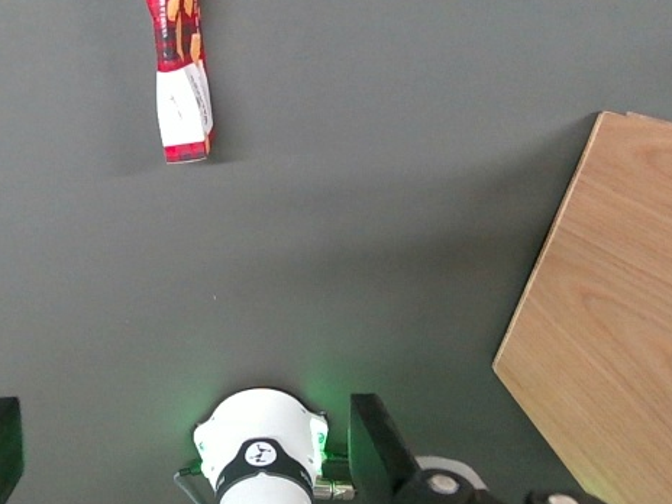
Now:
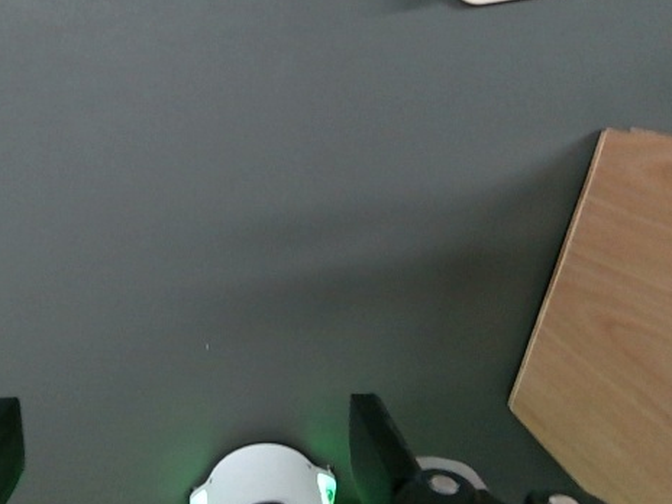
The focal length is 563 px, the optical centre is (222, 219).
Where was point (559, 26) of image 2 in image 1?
[563, 10]
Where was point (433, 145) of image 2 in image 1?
[434, 120]
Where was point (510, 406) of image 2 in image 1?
[494, 368]
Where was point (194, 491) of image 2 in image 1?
[198, 427]
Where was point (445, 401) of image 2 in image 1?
[433, 360]
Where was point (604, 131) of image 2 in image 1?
[601, 113]
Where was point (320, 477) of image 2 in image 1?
[313, 421]
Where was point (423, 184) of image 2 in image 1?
[422, 157]
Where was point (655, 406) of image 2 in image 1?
[615, 369]
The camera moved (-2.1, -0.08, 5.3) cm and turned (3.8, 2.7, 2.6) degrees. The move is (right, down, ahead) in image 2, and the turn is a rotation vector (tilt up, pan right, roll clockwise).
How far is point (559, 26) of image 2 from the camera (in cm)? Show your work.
In image 1: (563, 10)
Lens distortion: small
With the camera's turn undone = (563, 10) rotated by (-3.8, -2.7, -2.6) degrees = (512, 43)
Shift in x = 512 - 559 = -47 px
Pixels from centre = 512 - 222 = 290 px
Depth = (focal length * move right - pixels from centre * move ahead) / shift = (563 * (-2.1) - 290 * 5.3) / (-47) = (-1182.3 - 1537) / (-47) = -2719.3 / (-47) = 57.9 cm
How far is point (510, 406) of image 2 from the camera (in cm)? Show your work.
In image 1: (494, 368)
Lens distortion: small
With the camera's turn undone = (494, 368) rotated by (-3.8, -2.7, -2.6) degrees = (474, 393)
Shift in x = 474 - 510 = -36 px
Pixels from centre = 474 - 222 = 252 px
Depth = (focal length * move right - pixels from centre * move ahead) / shift = (563 * (-2.1) - 252 * 5.3) / (-36) = (-1182.3 - 1335.6) / (-36) = -2517.9 / (-36) = 69.9 cm
